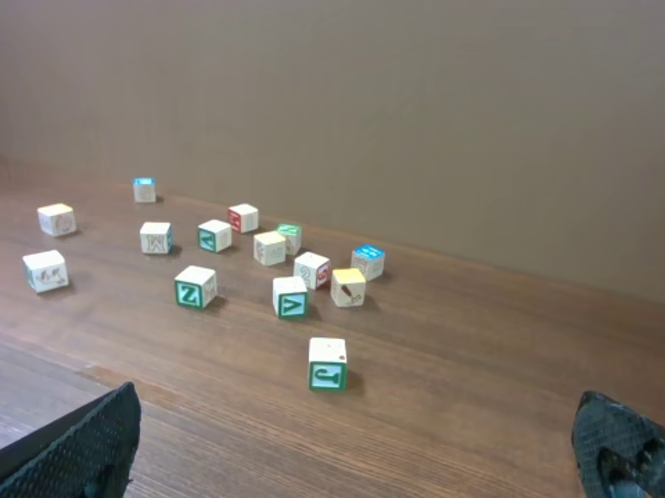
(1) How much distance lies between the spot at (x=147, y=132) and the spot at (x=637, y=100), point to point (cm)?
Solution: 68.2 centimeters
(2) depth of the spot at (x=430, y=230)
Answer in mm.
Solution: 620 millimeters
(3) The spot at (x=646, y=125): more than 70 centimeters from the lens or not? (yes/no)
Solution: no
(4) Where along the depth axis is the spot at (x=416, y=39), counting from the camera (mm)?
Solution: 535 millimeters
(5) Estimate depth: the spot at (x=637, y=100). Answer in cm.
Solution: 47.5 centimeters
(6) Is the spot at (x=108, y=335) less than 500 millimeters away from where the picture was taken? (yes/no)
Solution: yes
